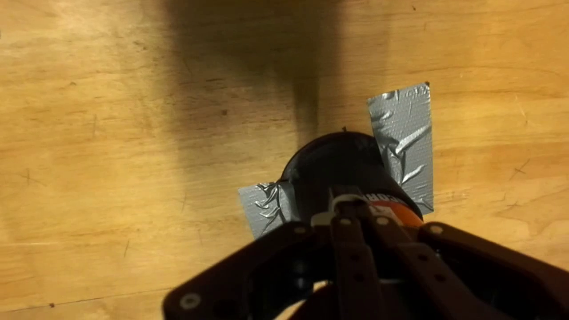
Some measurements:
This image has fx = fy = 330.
- Work out how far pixel (493, 197) is from the camera's viewpoint.
- 306 millimeters
- Estimate depth: the cup at (342, 164).
- 236 millimeters
- Need depth of pixel (553, 97) from the camera.
- 264 millimeters
- In three-dimensional space, how far apart are the cup at (342, 164) and pixel (385, 68)?
- 76 millimeters
- At what distance from the camera does pixel (463, 112) appear?
- 261 millimeters
- Q: distance between pixel (463, 112) and pixel (68, 120)?
- 294 millimeters
